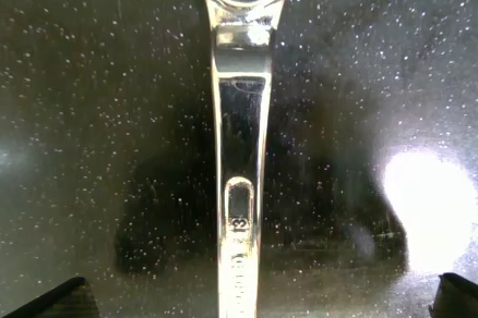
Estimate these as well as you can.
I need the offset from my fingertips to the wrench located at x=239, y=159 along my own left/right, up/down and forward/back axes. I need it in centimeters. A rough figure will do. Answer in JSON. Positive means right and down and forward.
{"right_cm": -1, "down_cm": -3, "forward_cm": 2}
